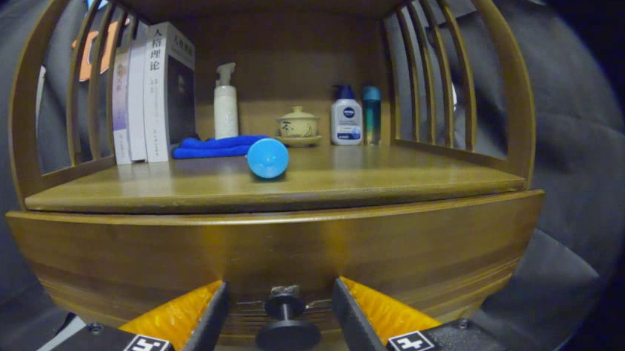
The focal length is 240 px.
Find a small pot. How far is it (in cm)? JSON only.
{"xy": [297, 123], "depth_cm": 39.7}
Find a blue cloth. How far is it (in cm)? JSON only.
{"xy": [234, 146], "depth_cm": 34.4}
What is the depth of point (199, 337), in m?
0.078
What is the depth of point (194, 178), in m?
0.189
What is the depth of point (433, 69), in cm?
29.1
